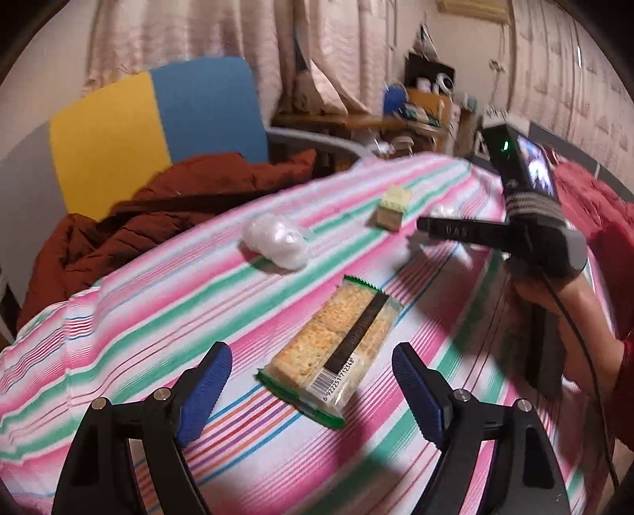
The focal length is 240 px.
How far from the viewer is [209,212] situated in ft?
1.186

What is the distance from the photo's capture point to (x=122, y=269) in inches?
8.93

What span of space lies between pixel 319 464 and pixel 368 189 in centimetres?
34.9

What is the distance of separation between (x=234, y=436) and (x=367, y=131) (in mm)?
1139

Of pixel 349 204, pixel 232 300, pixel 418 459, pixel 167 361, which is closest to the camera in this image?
pixel 418 459

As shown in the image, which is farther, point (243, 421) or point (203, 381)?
point (243, 421)

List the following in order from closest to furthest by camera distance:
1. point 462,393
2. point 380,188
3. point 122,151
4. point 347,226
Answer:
point 462,393
point 347,226
point 380,188
point 122,151

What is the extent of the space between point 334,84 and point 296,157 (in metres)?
0.775

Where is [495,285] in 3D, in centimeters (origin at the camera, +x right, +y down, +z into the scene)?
(19.1, 0.9, 20.1)

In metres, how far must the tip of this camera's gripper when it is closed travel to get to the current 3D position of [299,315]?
0.053

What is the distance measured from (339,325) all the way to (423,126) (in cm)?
172.0

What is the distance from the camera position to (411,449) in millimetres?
106

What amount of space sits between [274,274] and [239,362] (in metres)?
0.088

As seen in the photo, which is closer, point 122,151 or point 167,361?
point 167,361

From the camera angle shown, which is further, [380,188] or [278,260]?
[380,188]

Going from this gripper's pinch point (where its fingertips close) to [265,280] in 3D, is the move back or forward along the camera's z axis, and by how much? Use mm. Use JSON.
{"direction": "forward", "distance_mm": 80}

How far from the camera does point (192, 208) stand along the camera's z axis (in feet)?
1.151

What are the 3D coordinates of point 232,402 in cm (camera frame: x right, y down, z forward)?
(-4.9, 7.7, 13.0)

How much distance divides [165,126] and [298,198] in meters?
0.608

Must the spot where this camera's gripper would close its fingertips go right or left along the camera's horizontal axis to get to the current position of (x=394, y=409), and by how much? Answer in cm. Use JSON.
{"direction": "right", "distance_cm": 5.1}

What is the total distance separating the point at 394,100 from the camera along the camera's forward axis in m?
1.413

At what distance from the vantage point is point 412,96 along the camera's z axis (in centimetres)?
154.7

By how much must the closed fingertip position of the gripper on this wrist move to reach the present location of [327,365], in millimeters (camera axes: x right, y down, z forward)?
(9, 15, 1)

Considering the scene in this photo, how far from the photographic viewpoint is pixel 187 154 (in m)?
0.639

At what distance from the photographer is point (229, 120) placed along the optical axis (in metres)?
0.684

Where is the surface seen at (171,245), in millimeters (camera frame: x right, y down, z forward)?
(-166, -38, 253)

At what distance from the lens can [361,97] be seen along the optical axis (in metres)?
1.185
